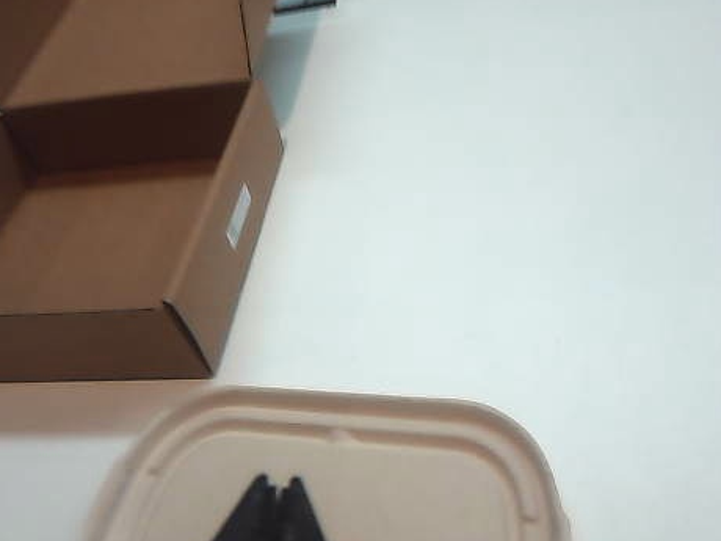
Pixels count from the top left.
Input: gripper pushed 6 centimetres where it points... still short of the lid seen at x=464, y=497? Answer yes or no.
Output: Yes
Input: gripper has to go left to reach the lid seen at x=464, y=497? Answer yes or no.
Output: No
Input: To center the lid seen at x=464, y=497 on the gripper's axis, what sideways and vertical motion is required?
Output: Right 5.5 centimetres and down 16.8 centimetres
